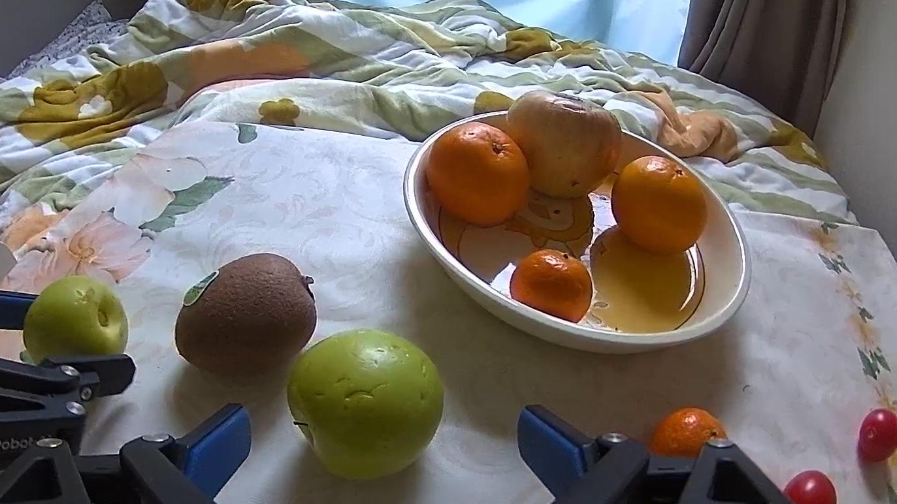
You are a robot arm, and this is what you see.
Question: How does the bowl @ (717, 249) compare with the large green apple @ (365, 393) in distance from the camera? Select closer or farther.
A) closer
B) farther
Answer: B

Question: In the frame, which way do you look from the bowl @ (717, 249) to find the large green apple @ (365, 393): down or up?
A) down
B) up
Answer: A

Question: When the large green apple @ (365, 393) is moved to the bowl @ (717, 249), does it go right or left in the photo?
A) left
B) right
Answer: B

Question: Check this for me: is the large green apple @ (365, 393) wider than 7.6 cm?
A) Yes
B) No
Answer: B

